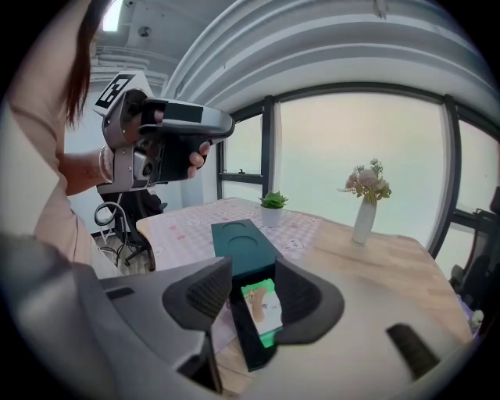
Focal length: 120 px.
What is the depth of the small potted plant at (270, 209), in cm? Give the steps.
Physical size ≈ 9.4 cm
Edge pixels: (261, 210), (282, 208)
Size in pixels = √((282 − 261)² + (210 − 208)²) = 21 px
Depth = focal length × physical size / size in pixels = 120 × 9.4 / 21 = 53.7 cm
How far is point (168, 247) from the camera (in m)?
0.361
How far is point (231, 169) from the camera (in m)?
1.722
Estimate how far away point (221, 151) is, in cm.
172.7
